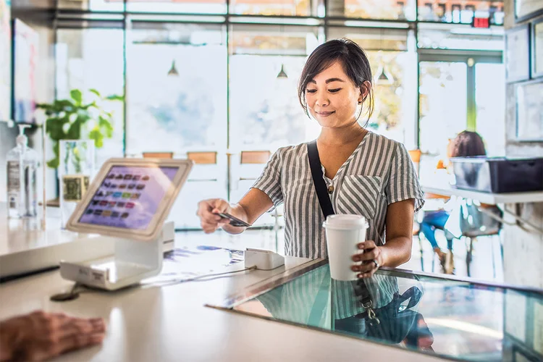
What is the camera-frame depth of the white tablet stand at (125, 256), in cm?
118.3
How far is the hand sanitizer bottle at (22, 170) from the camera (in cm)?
198.3
